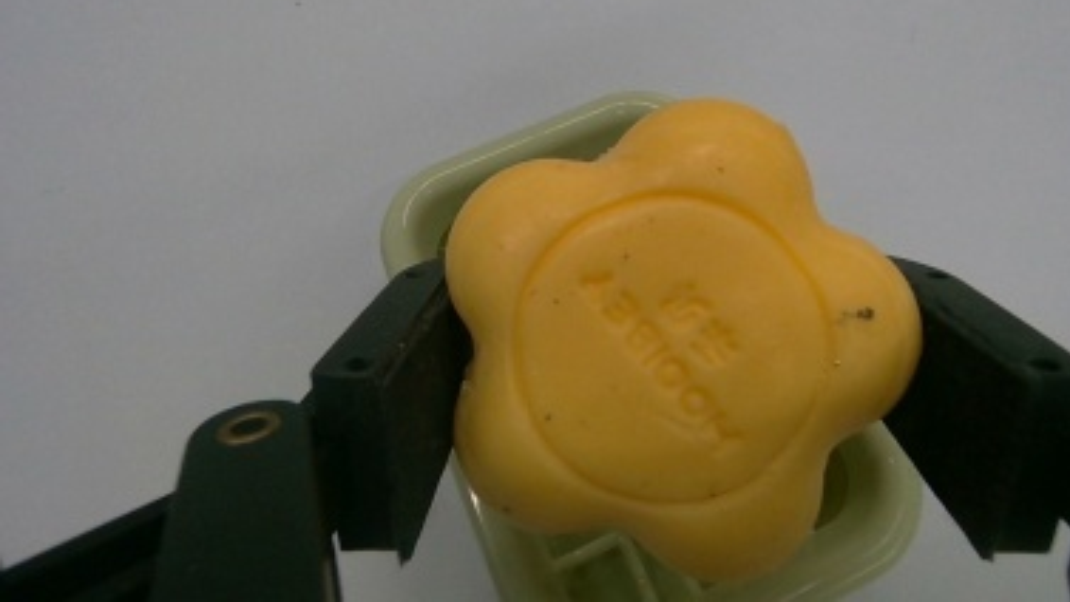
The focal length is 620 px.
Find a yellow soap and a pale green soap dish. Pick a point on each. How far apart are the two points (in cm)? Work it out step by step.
Yellow soap: pixel (691, 325), depth ~ 7.0 cm
Pale green soap dish: pixel (583, 566), depth ~ 13.0 cm
Difference in the image plane ~ 5.9 cm
Depth difference = 13.0 - 7.0 = 6.0 cm
Distance = sqrt(difference in the image plane**2 + depth difference**2) = sqrt(5.9**2 + 6.0**2) = 8.4 cm
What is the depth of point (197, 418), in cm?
16.3
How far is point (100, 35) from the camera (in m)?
0.219
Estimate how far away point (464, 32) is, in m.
0.213
